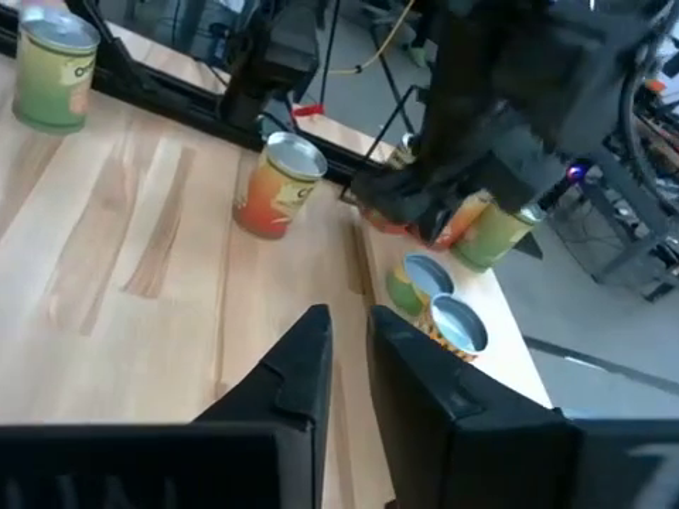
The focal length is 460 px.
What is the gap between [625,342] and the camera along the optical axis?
268.8 cm

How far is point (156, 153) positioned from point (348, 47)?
360.8 centimetres

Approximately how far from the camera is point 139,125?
0.533 m

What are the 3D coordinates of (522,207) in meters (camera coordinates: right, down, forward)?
(0.137, -0.036, 0.354)

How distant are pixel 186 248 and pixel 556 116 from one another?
333 millimetres

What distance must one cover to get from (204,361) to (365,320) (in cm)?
19.1

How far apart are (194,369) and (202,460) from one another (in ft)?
1.166

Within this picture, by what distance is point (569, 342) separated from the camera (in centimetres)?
238.5

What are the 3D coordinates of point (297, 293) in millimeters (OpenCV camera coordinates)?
(-44, 40, 479)

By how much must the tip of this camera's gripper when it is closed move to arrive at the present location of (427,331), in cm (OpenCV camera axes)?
(7.2, 4.9, 29.6)

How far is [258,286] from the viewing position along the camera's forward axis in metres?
0.459

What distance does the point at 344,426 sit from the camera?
1.316ft

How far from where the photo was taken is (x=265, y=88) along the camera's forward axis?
56.9cm

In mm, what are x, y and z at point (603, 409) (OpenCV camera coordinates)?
(1175, 692, 2114)

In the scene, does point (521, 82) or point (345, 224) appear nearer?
point (521, 82)

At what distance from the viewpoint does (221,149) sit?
0.584m

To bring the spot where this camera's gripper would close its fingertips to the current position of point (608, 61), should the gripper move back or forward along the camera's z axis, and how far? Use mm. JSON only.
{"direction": "forward", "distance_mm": 149}

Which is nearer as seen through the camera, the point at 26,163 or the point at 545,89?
the point at 545,89

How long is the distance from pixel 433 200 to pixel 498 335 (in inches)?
9.61

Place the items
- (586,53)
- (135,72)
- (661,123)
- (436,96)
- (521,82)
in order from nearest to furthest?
(586,53)
(521,82)
(436,96)
(135,72)
(661,123)

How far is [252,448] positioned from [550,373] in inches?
91.92

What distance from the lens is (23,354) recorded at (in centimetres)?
30.4

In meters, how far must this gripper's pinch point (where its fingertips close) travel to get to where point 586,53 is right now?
0.231

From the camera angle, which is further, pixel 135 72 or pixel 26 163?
pixel 135 72

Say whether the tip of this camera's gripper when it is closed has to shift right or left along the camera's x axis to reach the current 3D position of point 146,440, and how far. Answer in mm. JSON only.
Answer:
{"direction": "left", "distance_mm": 19}

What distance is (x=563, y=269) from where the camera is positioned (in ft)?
9.793

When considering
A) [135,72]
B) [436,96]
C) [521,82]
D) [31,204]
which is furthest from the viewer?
[135,72]
